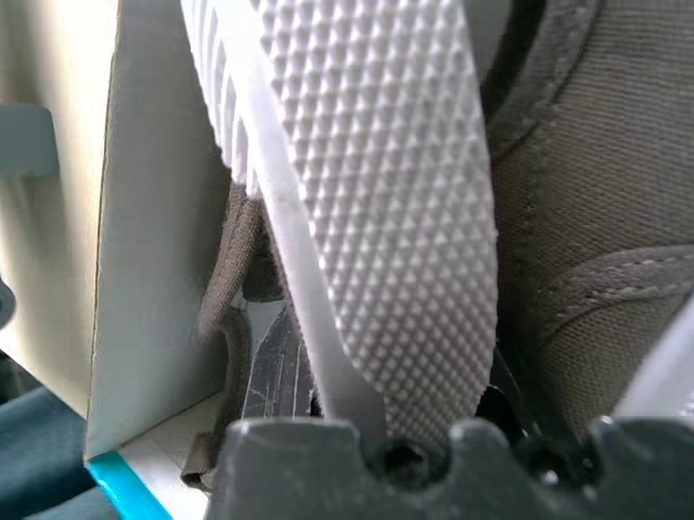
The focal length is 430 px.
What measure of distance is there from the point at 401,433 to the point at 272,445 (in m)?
0.019

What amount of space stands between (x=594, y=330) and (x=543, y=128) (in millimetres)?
34

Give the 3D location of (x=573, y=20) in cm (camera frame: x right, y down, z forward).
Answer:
(3.2, -3.3, 5.9)

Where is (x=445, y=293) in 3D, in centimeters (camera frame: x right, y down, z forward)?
(1.5, 0.5, 6.2)

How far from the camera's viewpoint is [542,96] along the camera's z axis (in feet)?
0.205

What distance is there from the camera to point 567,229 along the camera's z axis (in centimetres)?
6.5

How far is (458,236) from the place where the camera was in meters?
0.062

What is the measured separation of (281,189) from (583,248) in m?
0.047

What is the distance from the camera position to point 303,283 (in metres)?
0.064

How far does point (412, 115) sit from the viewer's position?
6.1cm

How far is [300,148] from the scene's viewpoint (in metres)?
0.062

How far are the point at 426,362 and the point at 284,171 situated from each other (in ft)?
0.112

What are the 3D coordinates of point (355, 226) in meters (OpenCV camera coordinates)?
(0.002, -0.005, 0.063)

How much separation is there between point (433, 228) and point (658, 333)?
4.2 centimetres

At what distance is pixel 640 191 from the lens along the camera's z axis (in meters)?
0.061

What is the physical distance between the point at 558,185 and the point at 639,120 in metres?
0.013

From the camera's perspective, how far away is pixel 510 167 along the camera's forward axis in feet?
0.219

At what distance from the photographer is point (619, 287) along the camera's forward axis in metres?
0.067
